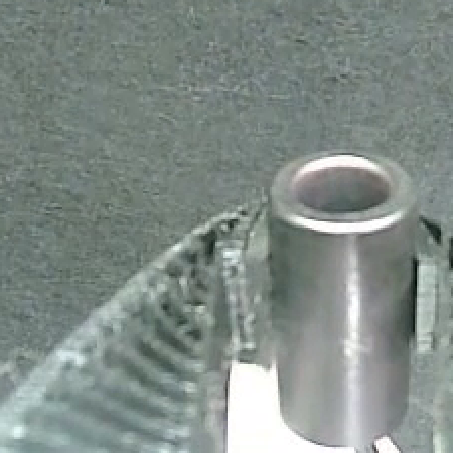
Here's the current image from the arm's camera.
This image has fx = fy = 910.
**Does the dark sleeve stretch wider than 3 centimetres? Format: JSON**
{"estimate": false}

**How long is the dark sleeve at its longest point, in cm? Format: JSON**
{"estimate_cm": 4.1}

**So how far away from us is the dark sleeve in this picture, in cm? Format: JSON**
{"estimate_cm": 11.7}

